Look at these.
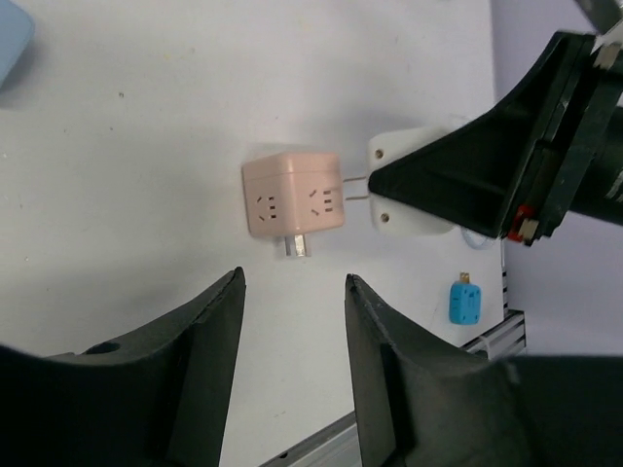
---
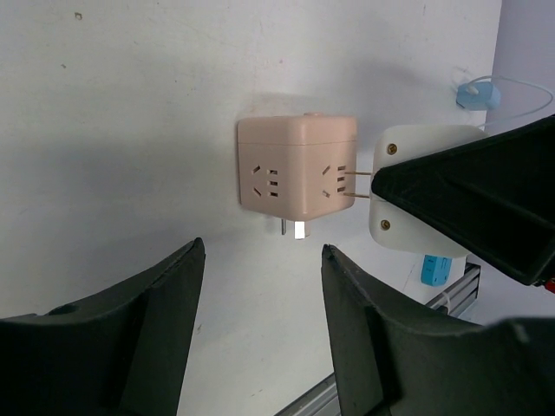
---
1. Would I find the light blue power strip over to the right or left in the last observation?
right
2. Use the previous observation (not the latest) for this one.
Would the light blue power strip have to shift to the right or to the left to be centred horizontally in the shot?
right
